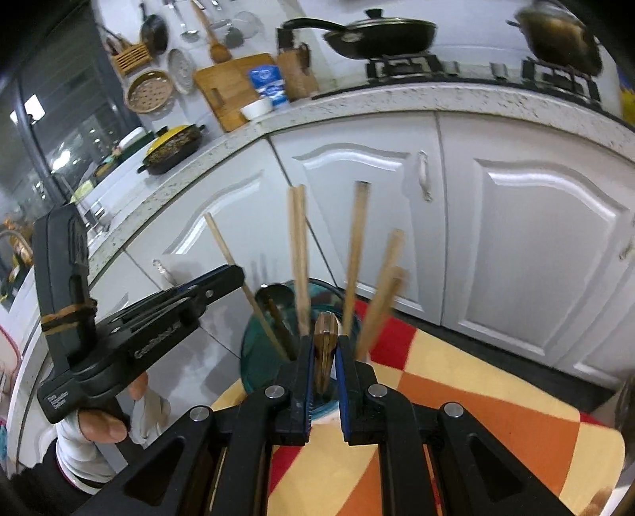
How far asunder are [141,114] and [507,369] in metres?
1.689

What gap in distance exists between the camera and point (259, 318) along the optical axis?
0.714 feet

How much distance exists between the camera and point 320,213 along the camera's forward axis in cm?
71.9

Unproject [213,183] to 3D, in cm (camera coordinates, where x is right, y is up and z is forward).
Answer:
(-25.5, 23.6, 51.5)

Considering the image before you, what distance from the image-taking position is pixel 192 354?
60.3cm

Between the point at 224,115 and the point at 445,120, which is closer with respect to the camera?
the point at 445,120

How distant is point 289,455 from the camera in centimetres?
24.4

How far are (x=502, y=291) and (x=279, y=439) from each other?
0.607 metres

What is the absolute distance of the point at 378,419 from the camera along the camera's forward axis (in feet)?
0.230

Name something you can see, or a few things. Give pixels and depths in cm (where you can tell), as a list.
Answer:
- brown wooden handle [326, 337]: 11.7 cm
- mat [479, 413]

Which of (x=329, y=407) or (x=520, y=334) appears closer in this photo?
(x=329, y=407)

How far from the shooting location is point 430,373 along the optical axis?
0.259 metres

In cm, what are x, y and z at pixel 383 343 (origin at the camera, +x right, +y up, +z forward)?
(8.5, -8.2, 31.1)

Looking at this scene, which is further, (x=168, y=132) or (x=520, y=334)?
(x=168, y=132)

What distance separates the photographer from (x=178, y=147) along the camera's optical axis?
24.91 inches

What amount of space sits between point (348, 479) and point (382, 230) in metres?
0.548

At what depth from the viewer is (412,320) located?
0.823m

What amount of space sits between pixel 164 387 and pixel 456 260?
2.779 feet
